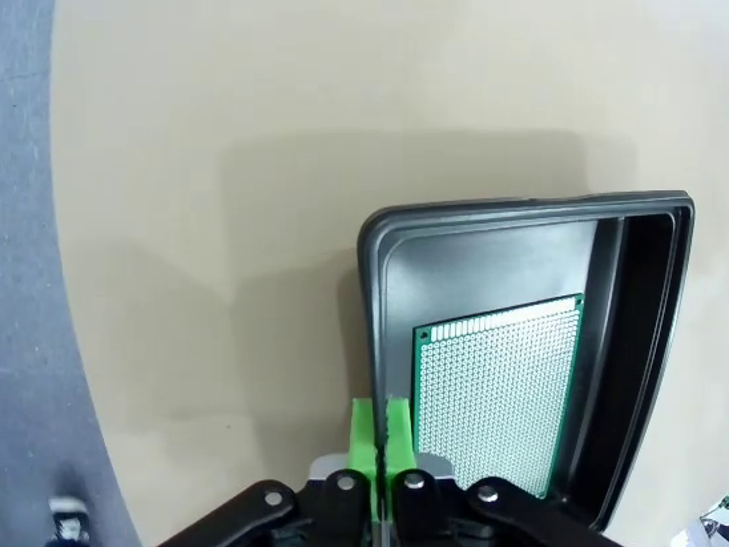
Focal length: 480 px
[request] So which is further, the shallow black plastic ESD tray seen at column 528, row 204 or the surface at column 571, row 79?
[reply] Looks like the surface at column 571, row 79.
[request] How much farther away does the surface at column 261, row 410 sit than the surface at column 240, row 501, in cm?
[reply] Close to 5.0 centimetres.
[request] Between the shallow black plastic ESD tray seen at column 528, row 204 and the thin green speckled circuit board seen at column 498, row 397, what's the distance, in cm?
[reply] roughly 8.8 centimetres
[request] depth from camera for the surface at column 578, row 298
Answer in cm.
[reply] Around 17.9 centimetres.
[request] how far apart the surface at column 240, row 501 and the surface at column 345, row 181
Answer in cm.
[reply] Roughly 9.6 centimetres in a straight line.
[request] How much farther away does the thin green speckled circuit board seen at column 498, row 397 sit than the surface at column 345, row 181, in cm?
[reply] Estimated 3.7 centimetres.
